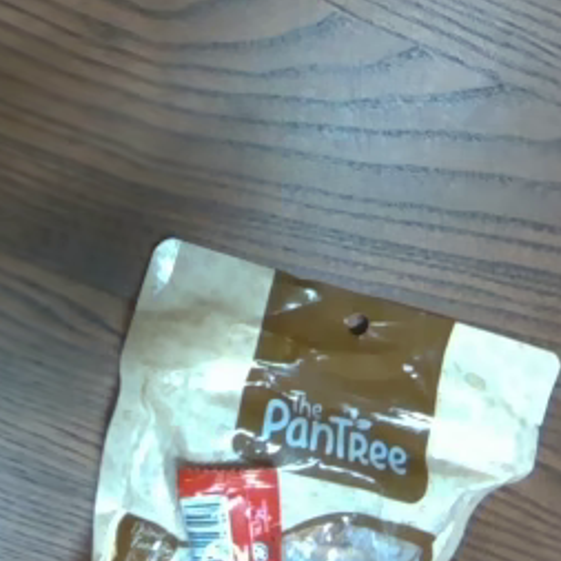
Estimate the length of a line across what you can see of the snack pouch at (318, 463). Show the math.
Real span ≈ 13.5 cm
Opposite edges: (116, 406), (472, 507)
Span in pixels = sqrt((472 - 116)^2 + (507 - 406)^2) = 370 px
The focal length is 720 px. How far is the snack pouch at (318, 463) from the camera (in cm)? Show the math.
Depth = focal length * real span / span in pixels = 720 * 13.5 / 370 = 26.3 cm
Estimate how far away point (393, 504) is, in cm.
24.7
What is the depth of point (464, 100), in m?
0.254
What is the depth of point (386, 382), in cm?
25.6
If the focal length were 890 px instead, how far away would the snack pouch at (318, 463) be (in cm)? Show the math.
Depth = focal length * real span / span in pixels = 890 * 13.5 / 370 = 32.5 cm
